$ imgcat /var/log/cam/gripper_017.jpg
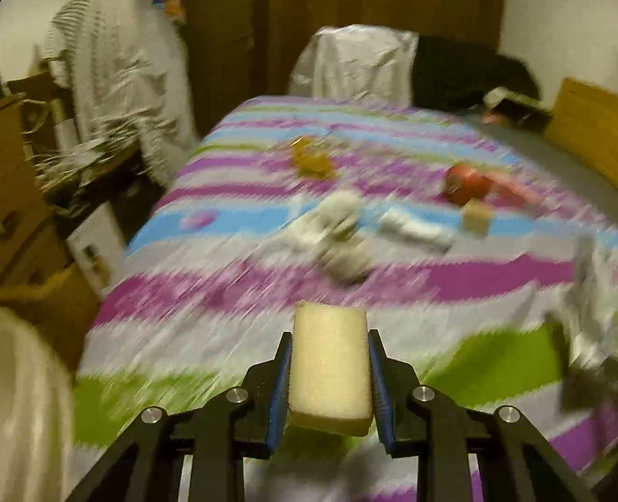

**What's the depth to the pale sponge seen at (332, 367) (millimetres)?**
Along the camera's viewing axis, the pale sponge seen at (332, 367) is 107 millimetres out.

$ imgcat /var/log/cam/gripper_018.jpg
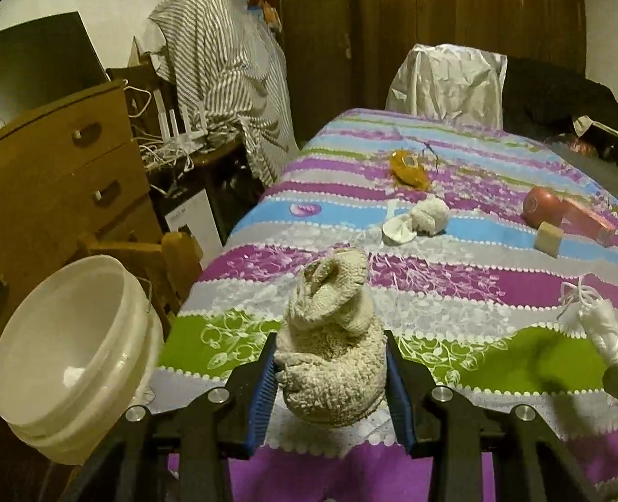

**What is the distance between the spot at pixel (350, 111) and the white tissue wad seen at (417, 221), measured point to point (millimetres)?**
The spot at pixel (350, 111) and the white tissue wad seen at (417, 221) are 1015 millimetres apart.

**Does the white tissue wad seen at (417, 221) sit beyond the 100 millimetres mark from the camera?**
yes

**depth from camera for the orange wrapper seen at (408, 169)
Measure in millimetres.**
The z-distance from the camera to the orange wrapper seen at (408, 169) is 457 millimetres.

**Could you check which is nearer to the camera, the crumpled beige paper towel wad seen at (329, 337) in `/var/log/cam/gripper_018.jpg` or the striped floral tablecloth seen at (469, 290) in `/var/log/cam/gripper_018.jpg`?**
Of the crumpled beige paper towel wad seen at (329, 337) in `/var/log/cam/gripper_018.jpg` and the striped floral tablecloth seen at (469, 290) in `/var/log/cam/gripper_018.jpg`, the lower depth value goes to the crumpled beige paper towel wad.

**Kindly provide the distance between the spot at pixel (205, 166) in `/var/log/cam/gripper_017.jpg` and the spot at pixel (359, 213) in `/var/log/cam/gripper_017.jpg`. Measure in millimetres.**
A straight line from the spot at pixel (205, 166) in `/var/log/cam/gripper_017.jpg` to the spot at pixel (359, 213) in `/var/log/cam/gripper_017.jpg` would be 296 millimetres long.

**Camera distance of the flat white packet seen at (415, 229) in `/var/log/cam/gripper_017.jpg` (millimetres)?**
Looking through the camera, the flat white packet seen at (415, 229) in `/var/log/cam/gripper_017.jpg` is about 293 millimetres away.

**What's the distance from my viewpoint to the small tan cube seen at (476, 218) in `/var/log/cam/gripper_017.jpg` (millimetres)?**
The range from the camera to the small tan cube seen at (476, 218) in `/var/log/cam/gripper_017.jpg` is 320 millimetres.

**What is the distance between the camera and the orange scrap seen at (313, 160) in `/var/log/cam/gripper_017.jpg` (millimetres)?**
The estimated depth of the orange scrap seen at (313, 160) in `/var/log/cam/gripper_017.jpg` from the camera is 429 millimetres.

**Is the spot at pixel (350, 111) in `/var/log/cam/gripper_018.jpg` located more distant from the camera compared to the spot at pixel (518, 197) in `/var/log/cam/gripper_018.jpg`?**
yes

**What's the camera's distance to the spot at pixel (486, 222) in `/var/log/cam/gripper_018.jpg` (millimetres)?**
The spot at pixel (486, 222) in `/var/log/cam/gripper_018.jpg` sits 357 millimetres from the camera.

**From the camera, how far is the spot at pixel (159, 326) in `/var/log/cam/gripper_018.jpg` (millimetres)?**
Looking through the camera, the spot at pixel (159, 326) in `/var/log/cam/gripper_018.jpg` is about 273 millimetres away.

